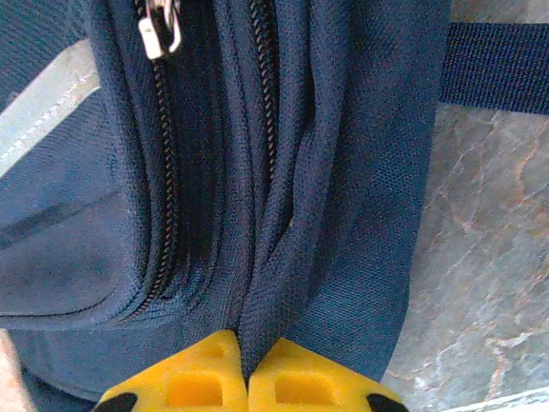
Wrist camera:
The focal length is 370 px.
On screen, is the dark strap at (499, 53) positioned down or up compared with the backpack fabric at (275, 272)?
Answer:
up
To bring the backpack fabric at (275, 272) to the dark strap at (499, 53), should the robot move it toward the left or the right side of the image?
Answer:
right
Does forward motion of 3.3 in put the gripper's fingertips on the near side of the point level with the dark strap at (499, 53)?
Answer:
no
